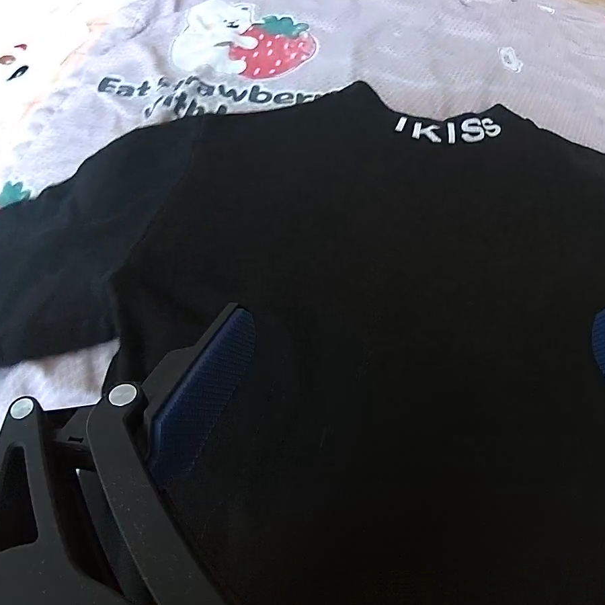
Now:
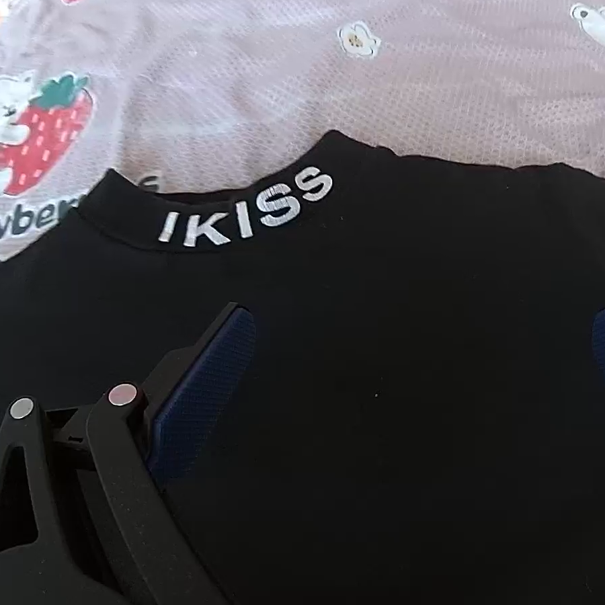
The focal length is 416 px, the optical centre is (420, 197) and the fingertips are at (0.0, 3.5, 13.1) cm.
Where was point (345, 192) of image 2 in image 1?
[507, 136]
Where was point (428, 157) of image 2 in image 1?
[554, 133]
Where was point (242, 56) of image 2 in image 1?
[433, 47]
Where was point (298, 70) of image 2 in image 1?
[473, 66]
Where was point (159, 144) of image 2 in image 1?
[378, 82]
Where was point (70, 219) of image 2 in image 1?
[323, 100]
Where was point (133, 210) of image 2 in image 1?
[376, 107]
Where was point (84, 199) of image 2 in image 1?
[331, 93]
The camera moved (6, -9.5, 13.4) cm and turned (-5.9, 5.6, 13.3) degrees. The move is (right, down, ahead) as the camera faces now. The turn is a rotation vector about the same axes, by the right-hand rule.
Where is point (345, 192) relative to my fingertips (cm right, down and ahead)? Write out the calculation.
Same point in image 1: (507, 136)
Lens distortion: small
Without the rotation = (507, 136) rotated by (5.9, -5.6, -13.3) degrees = (446, 79)
Shift in y = 79 - 192 = -113 px
Pixels from centre = 79 - 197 = -118 px
Depth = (focal length × move down - pixels from centre × move ahead) / shift = (416 × (-9.5) - (-118) × 13.4) / (-113) = (-3952 - (-1581.2)) / (-113) = -2370.8 / (-113) = 21.0 cm
Right of the camera = (x - centre x) × depth / focal length = (345 - 420) × 21.0 / 416 = -3.8 cm
Down from the camera = (y - centre y) × depth / focal length = (192 - 197) × 21.0 / 416 = -0.3 cm
Offset = (right, down, depth) - fingertips = (-3.8, -0.3, 21.0) - (0.0, 3.5, 13.1) = (-3.8, -3.8, 7.9) cm
Between the fingers? no
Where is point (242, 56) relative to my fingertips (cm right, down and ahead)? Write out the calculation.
Same point in image 1: (433, 47)
Lens distortion: too large to triangulate
Depth by eye ≈ 26.7 cm
Right of the camera ≈ -12.8 cm
Down from the camera ≈ -10.1 cm
Offset = (right, down, depth) - fingertips = (-12.8, -10.1, 26.7) - (0.0, 3.5, 13.1) = (-12.8, -13.6, 13.6) cm
Between the fingers? no
